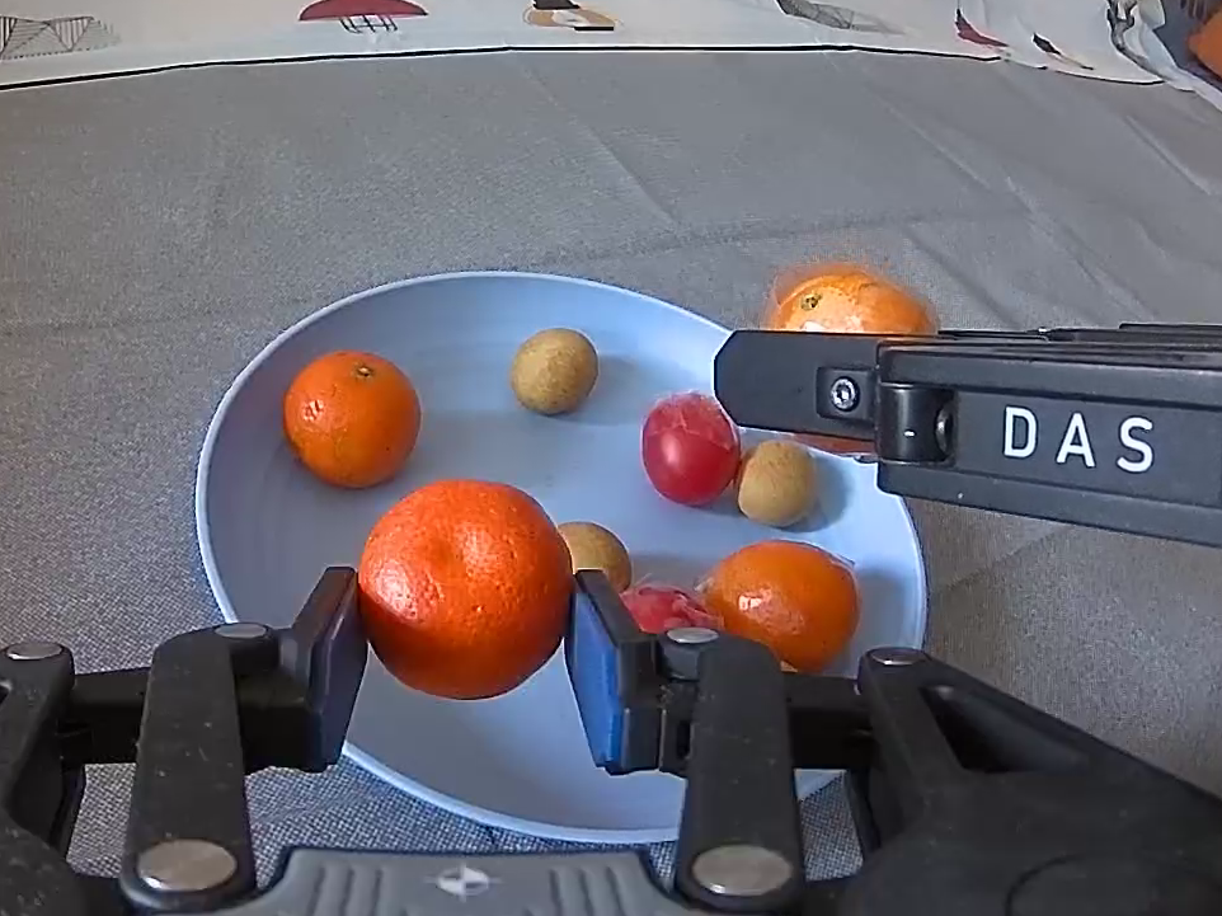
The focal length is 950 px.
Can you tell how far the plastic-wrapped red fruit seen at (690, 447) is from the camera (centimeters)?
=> 27.0
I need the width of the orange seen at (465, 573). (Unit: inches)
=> 1.2
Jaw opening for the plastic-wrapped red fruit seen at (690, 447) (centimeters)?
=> 2.9
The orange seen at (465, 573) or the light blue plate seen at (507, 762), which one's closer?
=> orange
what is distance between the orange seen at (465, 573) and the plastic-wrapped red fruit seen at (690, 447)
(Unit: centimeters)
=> 15.8
